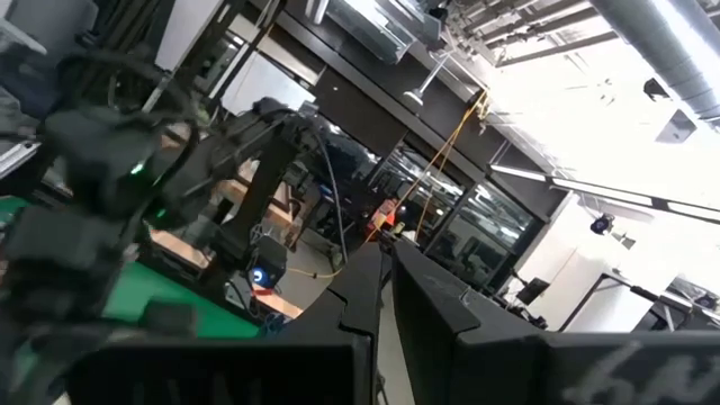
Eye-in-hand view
The z-distance from the camera to the point at (618, 296) is 424 centimetres.
Out of the point at (668, 108) and the point at (618, 318), the one further from the camera is the point at (618, 318).
The distance between the lens and the point at (227, 380) is 4 centimetres.
A string stretched from the point at (523, 276) to the point at (477, 322) would measure 497 centimetres.
From the lens, the point at (523, 276) is about 451 centimetres away.
